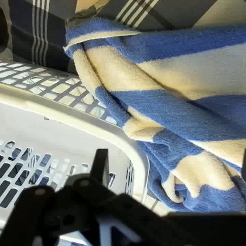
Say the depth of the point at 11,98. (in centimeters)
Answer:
43.3 centimeters
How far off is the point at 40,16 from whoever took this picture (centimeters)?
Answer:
58.9 centimeters
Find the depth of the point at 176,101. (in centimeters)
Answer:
33.2 centimeters
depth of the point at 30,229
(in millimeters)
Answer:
86 millimeters
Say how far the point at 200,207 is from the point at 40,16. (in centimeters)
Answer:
53.5 centimeters
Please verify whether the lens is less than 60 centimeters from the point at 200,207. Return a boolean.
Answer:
true
